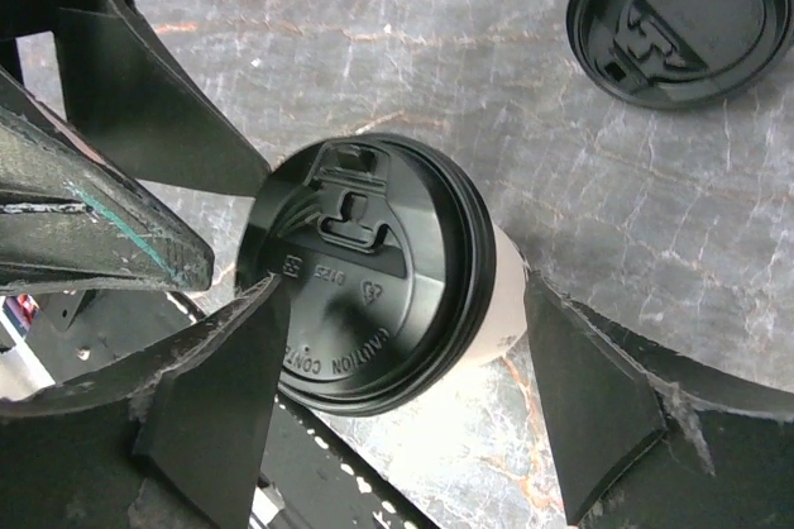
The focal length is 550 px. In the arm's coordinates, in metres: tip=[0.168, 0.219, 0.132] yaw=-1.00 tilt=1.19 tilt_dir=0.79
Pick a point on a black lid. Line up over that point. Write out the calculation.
Black lid: at (688, 9)
Where the gripper would land: (406, 288)
Error right in the picture ≈ 0.080 m
Error up in the picture ≈ 0.133 m
Picture right, in the arm's axes = (cos(yaw), sin(yaw)) = (cos(-1.00), sin(-1.00)) = (0.540, -0.841)
Picture up, in the arm's axes = (-sin(yaw), cos(yaw)) = (0.841, 0.540)
Move = error right × picture right + error up × picture up = 0.080 × (0.540, -0.841) + 0.133 × (0.841, 0.540) = (0.155, 0.005) m
Target = tip + move = (0.168, 0.219) + (0.155, 0.005) = (0.323, 0.224) m
Distance to move = √(0.155² + 0.005²) = 0.155 m
Lined up to begin with (within 0.02 m)? 0.155 ≥ 0.02, so no
